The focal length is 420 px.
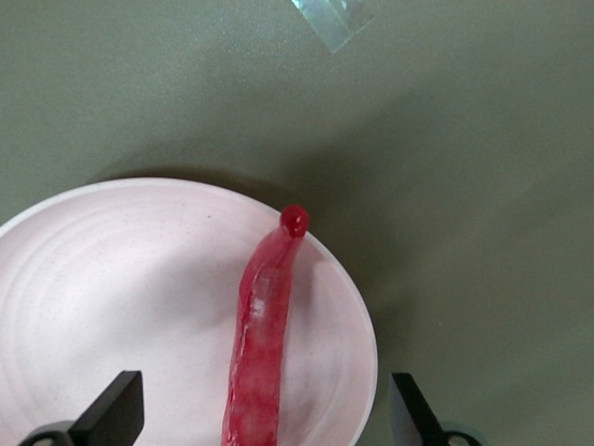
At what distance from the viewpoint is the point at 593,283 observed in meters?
0.222

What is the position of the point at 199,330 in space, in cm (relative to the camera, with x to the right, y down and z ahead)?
(-4.9, 5.4, 20.8)

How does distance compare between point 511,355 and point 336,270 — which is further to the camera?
point 511,355

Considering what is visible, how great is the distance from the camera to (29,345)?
0.198m

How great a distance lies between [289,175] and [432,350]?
0.125 m

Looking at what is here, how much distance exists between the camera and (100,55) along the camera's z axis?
170 millimetres

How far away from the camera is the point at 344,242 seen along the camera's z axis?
0.204 m

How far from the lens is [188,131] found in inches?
7.17

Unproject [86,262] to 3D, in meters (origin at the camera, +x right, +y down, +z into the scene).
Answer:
(-0.097, 0.018, 0.190)

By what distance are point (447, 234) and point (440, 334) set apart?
5.7 centimetres

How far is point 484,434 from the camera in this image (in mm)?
247

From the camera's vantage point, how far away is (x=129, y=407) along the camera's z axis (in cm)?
13.7

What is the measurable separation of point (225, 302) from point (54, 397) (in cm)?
10.1

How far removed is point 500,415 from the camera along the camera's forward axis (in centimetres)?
24.4

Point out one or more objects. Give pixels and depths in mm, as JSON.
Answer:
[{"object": "pink plate", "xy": [87, 305], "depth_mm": 197}, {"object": "chili pepper", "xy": [259, 359], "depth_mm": 191}]

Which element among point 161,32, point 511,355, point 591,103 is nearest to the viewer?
point 161,32

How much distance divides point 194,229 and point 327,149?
70 mm
